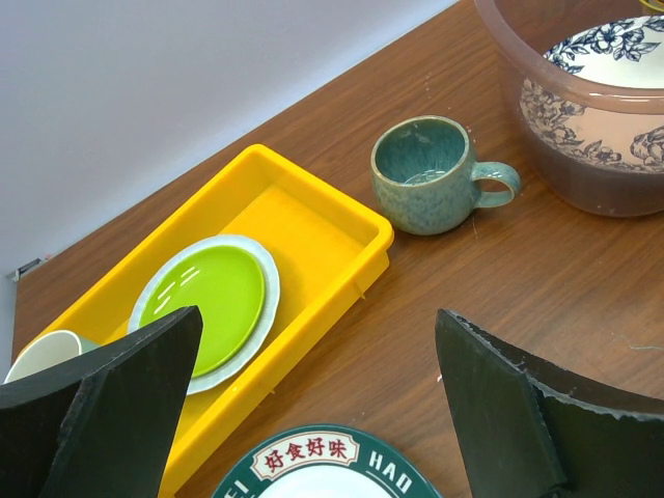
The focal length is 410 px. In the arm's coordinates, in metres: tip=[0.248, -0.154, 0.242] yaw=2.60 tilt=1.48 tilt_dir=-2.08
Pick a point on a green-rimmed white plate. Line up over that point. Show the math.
Green-rimmed white plate: at (326, 461)
Where the gripper would land: (421, 440)
Error right in the picture ≈ -0.070 m
Error up in the picture ≈ -0.016 m
Picture right, in the arm's axes = (cos(yaw), sin(yaw)) = (cos(2.60), sin(2.60)) = (-0.857, 0.516)
Picture up, in the arm's axes = (-sin(yaw), cos(yaw)) = (-0.516, -0.857)
Move = error right · picture right + error up · picture up = -0.070 · (-0.857, 0.516) + (-0.016) · (-0.516, -0.857) = (0.068, -0.022) m
Target = tip + move = (0.248, -0.154) + (0.068, -0.022) = (0.316, -0.176) m
Distance to move = √(0.068² + (-0.022)²) = 0.071 m
Lined up to begin with (within 0.02 m)? 0.071 ≥ 0.02, so no
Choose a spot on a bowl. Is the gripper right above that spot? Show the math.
Bowl: at (593, 134)
Where the gripper would land: (421, 440)
Error right in the picture ≈ 0.167 m
Error up in the picture ≈ 0.170 m
Picture right, in the arm's axes = (cos(yaw), sin(yaw)) = (cos(2.60), sin(2.60)) = (-0.857, 0.516)
Picture up, in the arm's axes = (-sin(yaw), cos(yaw)) = (-0.516, -0.857)
Move = error right · picture right + error up · picture up = 0.167 · (-0.857, 0.516) + 0.170 · (-0.516, -0.857) = (-0.231, -0.060) m
Target = tip + move = (0.248, -0.154) + (-0.231, -0.060) = (0.017, -0.214) m
Distance to move = √((-0.231)² + (-0.060)²) = 0.239 m
Lined up (within 0.02 m)? 0.239 ≥ 0.02, so no
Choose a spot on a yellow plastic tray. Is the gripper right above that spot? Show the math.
Yellow plastic tray: at (328, 243)
Where the gripper would land: (421, 440)
Error right in the picture ≈ -0.078 m
Error up in the picture ≈ 0.211 m
Picture right, in the arm's axes = (cos(yaw), sin(yaw)) = (cos(2.60), sin(2.60)) = (-0.857, 0.516)
Picture up, in the arm's axes = (-sin(yaw), cos(yaw)) = (-0.516, -0.857)
Move = error right · picture right + error up · picture up = -0.078 · (-0.857, 0.516) + 0.211 · (-0.516, -0.857) = (-0.042, -0.221) m
Target = tip + move = (0.248, -0.154) + (-0.042, -0.221) = (0.206, -0.375) m
Distance to move = √((-0.042)² + (-0.221)²) = 0.225 m
Lined up (within 0.02 m)? 0.225 ≥ 0.02, so no
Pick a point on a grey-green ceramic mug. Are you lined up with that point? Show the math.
Grey-green ceramic mug: at (427, 170)
Where the gripper would land: (421, 440)
Error right in the picture ≈ 0.045 m
Error up in the picture ≈ 0.269 m
Picture right, in the arm's axes = (cos(yaw), sin(yaw)) = (cos(2.60), sin(2.60)) = (-0.857, 0.516)
Picture up, in the arm's axes = (-sin(yaw), cos(yaw)) = (-0.516, -0.857)
Move = error right · picture right + error up · picture up = 0.045 · (-0.857, 0.516) + 0.269 · (-0.516, -0.857) = (-0.177, -0.207) m
Target = tip + move = (0.248, -0.154) + (-0.177, -0.207) = (0.071, -0.361) m
Distance to move = √((-0.177)² + (-0.207)²) = 0.272 m
Lined up (within 0.02 m)? 0.272 ≥ 0.02, so no
